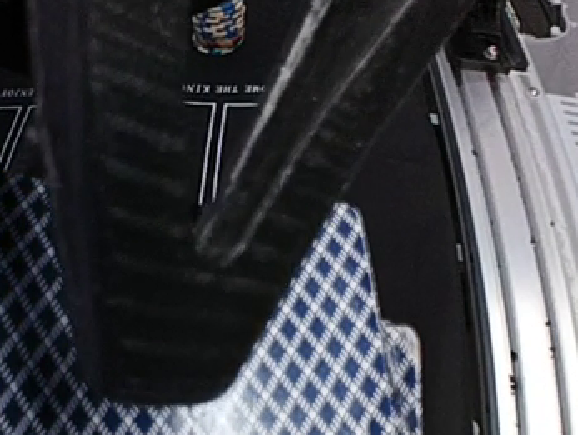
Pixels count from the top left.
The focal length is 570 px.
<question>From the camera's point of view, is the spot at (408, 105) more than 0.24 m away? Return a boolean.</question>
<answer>True</answer>
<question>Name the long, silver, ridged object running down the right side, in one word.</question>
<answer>Rail</answer>
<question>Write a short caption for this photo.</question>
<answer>A dark gripper hangs over a black surface with blue and white checked pieces.</answer>
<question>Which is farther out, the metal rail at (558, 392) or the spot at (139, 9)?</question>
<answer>metal rail at (558, 392)</answer>
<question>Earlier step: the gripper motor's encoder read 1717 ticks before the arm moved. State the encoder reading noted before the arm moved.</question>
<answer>1717 ticks</answer>
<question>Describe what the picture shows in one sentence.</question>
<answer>A close view past a large black gripper part shows a black surface with white lines and lettering, blue and white checkered items, a small multicoloured object at the top and silver metal on the right.</answer>
